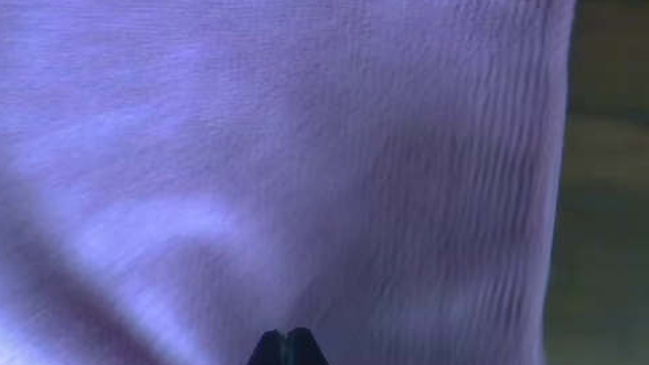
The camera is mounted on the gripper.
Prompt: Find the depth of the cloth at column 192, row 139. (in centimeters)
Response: That's 11.0 centimeters.

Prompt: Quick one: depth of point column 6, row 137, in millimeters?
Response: About 114 millimeters.

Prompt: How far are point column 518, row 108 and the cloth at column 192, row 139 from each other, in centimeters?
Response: Somewhere around 8.0 centimeters.

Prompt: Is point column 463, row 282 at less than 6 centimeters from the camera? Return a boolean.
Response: false

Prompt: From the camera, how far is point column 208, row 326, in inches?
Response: About 4.3 inches from the camera.

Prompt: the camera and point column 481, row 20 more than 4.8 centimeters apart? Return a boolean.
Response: true

